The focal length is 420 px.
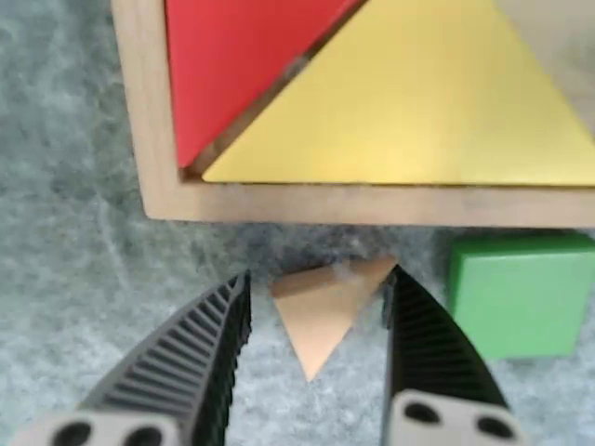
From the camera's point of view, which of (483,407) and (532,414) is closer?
(483,407)

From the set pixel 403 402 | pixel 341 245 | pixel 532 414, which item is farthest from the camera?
pixel 532 414

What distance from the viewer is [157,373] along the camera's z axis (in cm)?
8.7

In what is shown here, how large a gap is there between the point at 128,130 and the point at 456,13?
3.19 inches

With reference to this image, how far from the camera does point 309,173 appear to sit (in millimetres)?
104

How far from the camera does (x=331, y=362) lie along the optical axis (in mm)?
139

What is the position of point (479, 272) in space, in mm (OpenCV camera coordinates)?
(50, 13, 115)

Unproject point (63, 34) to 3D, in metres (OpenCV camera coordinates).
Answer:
(-0.054, -0.044, 0.097)

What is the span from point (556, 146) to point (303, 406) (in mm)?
111

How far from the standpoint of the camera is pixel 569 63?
0.315 feet

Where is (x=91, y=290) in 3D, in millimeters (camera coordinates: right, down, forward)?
(-62, 19, 127)

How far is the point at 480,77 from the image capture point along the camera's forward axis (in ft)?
0.31

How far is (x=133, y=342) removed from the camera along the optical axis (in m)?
0.14

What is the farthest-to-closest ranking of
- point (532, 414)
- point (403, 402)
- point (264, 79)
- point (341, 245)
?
point (532, 414), point (341, 245), point (264, 79), point (403, 402)

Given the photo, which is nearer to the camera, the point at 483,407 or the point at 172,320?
the point at 483,407

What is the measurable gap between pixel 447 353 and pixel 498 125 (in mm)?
53

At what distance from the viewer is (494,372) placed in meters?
0.14

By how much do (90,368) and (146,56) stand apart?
103 millimetres

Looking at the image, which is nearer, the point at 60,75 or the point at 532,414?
the point at 60,75

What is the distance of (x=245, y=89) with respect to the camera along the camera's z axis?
9.6 cm

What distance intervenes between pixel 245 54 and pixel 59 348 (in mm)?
111

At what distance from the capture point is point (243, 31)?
91mm

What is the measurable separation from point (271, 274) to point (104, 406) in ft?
0.19
